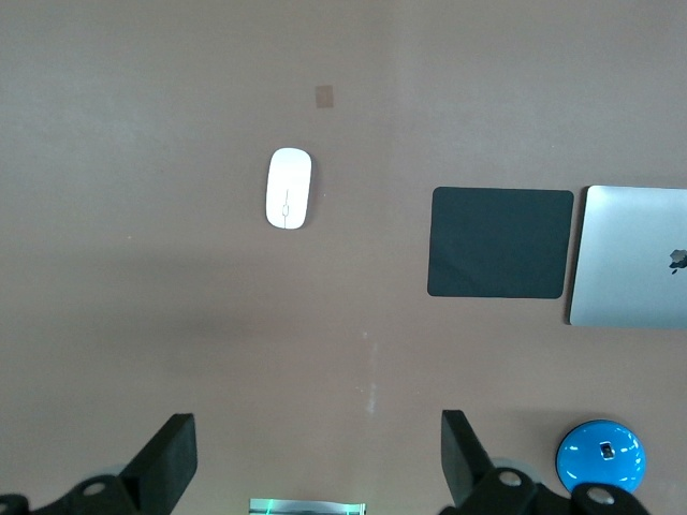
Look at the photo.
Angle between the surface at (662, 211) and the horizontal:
1°
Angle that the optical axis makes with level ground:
80°
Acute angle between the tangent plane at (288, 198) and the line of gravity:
88°
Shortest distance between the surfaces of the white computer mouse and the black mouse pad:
17.7 cm
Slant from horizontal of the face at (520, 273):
0°
